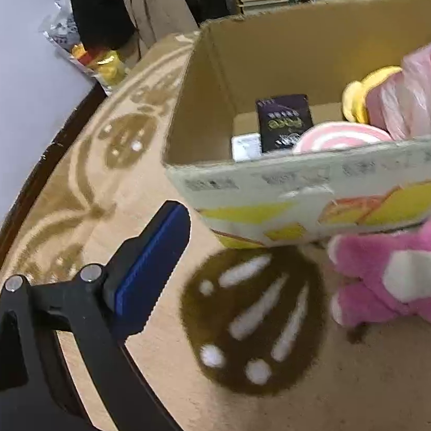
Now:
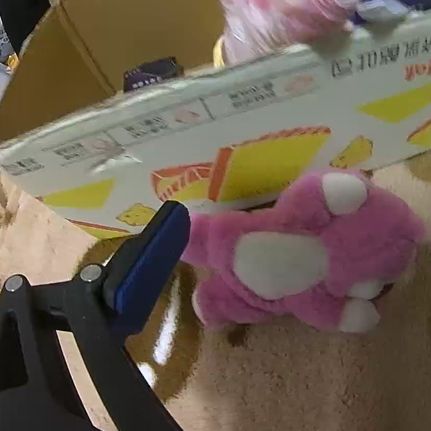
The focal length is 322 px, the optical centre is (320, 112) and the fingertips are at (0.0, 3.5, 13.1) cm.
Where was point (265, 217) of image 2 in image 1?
[412, 240]
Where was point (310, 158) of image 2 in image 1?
out of view
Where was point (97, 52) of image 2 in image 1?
[230, 76]
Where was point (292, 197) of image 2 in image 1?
out of view
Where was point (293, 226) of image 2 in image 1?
out of view
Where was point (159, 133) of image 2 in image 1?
[365, 173]
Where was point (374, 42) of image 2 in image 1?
out of view
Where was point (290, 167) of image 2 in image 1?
[423, 204]
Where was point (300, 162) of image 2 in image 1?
out of view
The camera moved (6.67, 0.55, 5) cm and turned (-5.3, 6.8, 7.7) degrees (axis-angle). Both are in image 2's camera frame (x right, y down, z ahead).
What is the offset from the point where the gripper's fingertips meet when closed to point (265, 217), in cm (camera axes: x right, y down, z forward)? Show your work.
Match in image 1: (412, 240)
Lens distortion: too large to triangulate
Depth by eye ≈ 13.5 cm
Right of the camera ≈ -2.4 cm
Down from the camera ≈ 4.6 cm
From the fingertips = (right, down, depth) − fingertips = (-2.4, 4.6, 13.5) − (0.0, 3.5, 13.1) = (-2.4, 1.1, 0.4) cm
Is that point where the fingertips would close? maybe
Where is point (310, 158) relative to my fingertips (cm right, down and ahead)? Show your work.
Match in image 1: out of view, so can't triangulate
Depth by eye ≈ 15.9 cm
Right of the camera = (x − centre x) × depth ÷ focal length = (310 − 320) × 15.9 ÷ 322 = -0.5 cm
Down from the camera = (y − centre y) × depth ÷ focal length = (158 − 112) × 15.9 ÷ 322 = 2.3 cm
From the fingertips = (right, down, depth) − fingertips = (-0.5, 2.3, 15.9) − (0.0, 3.5, 13.1) = (-0.5, -1.2, 2.8) cm
Is that point where the fingertips would close? no
